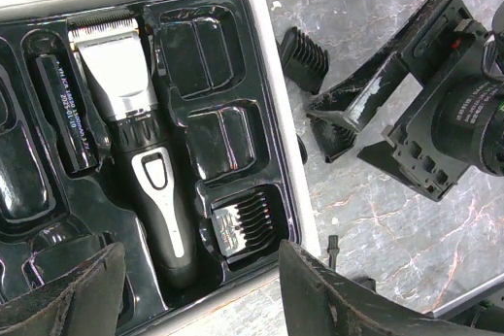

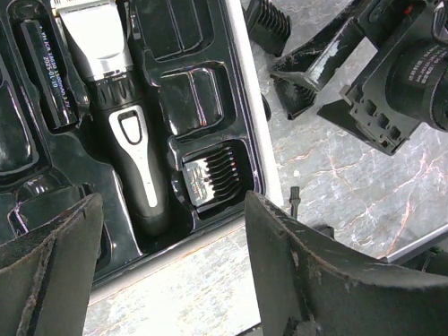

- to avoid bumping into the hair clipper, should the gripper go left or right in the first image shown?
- Right
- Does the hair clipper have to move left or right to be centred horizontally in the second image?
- Right
